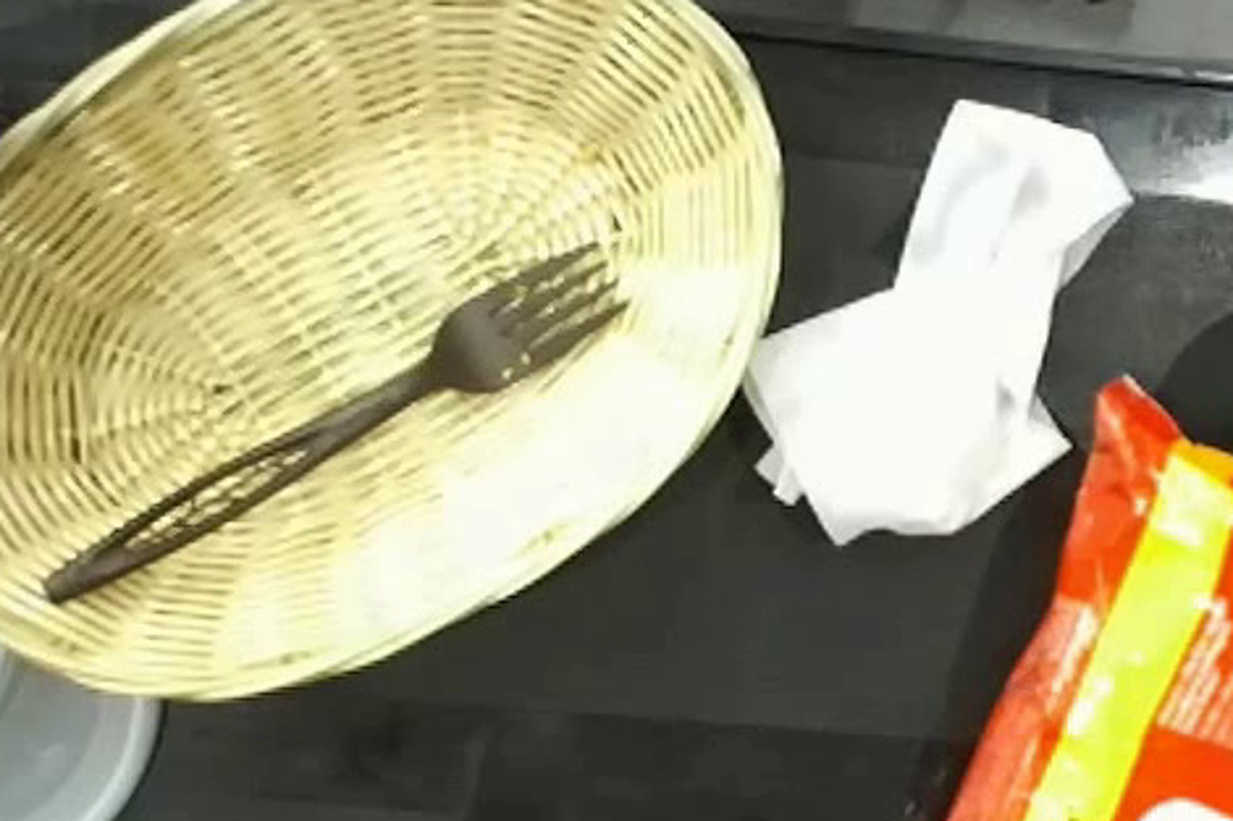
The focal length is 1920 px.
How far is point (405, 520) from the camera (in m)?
0.515
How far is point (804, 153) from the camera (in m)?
0.534
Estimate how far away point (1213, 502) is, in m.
0.499
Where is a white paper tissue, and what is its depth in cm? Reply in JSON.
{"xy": [893, 386], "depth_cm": 52.0}
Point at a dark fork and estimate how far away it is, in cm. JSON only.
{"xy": [518, 329], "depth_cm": 52.2}
